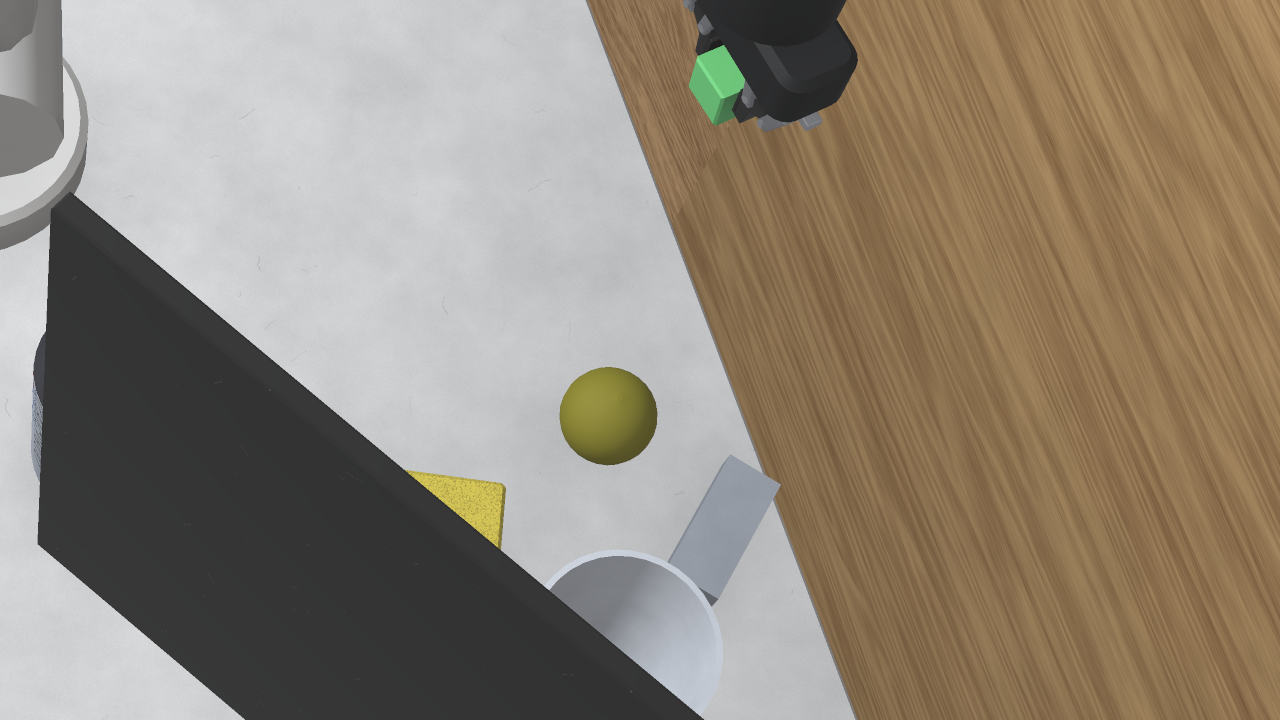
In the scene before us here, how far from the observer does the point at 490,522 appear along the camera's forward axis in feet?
3.849

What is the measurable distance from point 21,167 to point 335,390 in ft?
0.622

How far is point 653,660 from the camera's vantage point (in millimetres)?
1163

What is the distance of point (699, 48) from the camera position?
4.054 feet

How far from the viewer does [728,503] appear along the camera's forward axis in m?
1.227

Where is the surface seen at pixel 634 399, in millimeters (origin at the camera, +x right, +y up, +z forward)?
(-3, -19, 1202)

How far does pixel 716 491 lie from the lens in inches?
48.34

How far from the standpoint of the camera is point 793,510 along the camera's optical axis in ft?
7.096

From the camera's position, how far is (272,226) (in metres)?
1.243

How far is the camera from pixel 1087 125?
5.113 ft

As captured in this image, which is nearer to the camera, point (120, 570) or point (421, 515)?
point (421, 515)

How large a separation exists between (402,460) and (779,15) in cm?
29.3

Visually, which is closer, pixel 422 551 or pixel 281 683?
pixel 422 551

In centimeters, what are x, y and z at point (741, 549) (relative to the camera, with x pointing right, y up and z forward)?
(5.1, -9.4, 121.9)

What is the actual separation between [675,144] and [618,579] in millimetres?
1255

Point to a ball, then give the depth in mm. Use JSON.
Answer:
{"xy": [608, 416], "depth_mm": 1196}

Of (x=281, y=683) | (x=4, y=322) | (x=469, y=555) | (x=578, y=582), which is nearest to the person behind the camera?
(x=469, y=555)

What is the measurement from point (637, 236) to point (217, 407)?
0.565 meters
